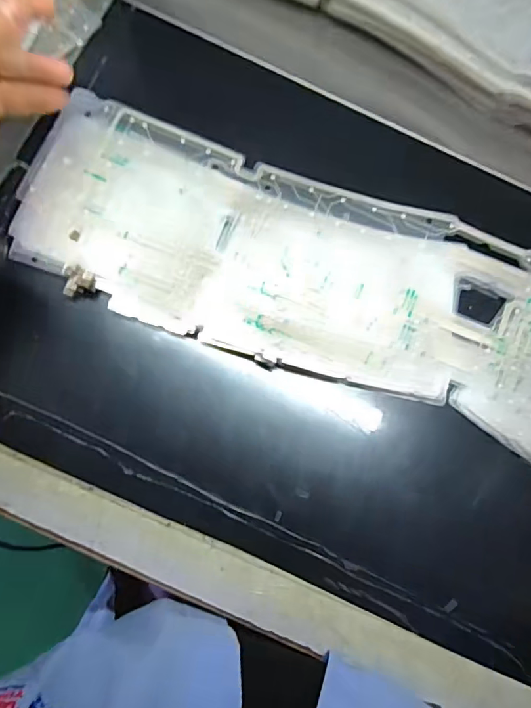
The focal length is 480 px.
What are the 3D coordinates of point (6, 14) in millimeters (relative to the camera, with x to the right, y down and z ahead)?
(-124, -160, 268)

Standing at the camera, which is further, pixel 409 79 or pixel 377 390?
pixel 409 79

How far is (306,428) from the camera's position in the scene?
32.0 cm

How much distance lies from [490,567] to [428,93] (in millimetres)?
349

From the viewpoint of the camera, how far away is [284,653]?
0.929 ft

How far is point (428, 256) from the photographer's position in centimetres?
34.0

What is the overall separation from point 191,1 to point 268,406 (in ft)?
1.00

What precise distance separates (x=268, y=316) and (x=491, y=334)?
0.15 metres

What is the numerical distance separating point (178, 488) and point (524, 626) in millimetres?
251

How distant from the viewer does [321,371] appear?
32.0 centimetres

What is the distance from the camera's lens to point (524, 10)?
13.80 inches

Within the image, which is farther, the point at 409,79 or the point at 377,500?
the point at 409,79

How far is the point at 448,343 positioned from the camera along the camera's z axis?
1.071 ft

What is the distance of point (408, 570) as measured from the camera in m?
0.30

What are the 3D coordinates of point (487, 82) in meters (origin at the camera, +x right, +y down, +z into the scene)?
(0.153, -0.181, 0.355)

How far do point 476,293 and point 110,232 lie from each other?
253mm

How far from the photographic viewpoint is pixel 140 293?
326mm

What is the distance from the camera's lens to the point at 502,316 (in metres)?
0.33

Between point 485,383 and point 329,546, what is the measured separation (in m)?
0.15

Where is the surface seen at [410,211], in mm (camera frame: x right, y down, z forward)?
(102, -96, 351)

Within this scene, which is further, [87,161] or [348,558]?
[87,161]
